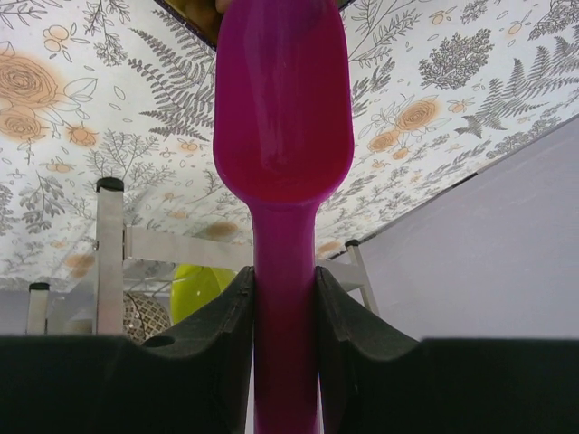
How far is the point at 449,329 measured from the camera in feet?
1.646

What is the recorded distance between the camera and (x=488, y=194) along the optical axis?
49.1 centimetres

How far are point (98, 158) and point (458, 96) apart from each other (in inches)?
12.74

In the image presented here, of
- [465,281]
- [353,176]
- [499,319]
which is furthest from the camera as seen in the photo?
[465,281]

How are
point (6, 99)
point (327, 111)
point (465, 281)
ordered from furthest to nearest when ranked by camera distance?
point (465, 281) → point (6, 99) → point (327, 111)

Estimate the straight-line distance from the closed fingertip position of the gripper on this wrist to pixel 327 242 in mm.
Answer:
423

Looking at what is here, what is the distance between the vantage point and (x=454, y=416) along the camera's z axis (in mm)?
30

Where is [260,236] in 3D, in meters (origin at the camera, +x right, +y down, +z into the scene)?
(-0.010, 0.005, 0.117)

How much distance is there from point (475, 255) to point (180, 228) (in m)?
0.397

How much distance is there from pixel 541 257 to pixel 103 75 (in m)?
0.498

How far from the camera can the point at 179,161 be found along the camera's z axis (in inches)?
12.66

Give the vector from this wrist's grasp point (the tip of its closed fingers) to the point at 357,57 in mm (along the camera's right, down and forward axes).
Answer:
(52, -141, 114)

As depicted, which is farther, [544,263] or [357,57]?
[544,263]

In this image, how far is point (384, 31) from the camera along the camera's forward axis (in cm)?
24.7

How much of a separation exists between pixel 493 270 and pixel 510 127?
0.628 ft

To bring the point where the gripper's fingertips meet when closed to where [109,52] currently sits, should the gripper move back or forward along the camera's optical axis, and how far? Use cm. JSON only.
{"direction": "forward", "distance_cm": 7.0}

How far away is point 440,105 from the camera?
0.331 meters

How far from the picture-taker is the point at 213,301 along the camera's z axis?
98mm

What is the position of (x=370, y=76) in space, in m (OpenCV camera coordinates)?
(0.064, -0.115, 0.281)

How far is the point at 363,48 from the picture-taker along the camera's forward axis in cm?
25.6

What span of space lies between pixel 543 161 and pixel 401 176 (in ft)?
0.616

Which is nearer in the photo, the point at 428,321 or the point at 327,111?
the point at 327,111

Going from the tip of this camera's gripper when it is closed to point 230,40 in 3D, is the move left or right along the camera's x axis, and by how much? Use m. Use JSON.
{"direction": "left", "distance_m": 0.017}

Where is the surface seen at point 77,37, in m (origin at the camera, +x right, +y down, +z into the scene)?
(-0.125, -0.108, 0.206)

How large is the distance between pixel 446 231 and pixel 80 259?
1.655 ft

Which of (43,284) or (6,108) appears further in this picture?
(43,284)

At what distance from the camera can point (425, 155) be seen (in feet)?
1.320
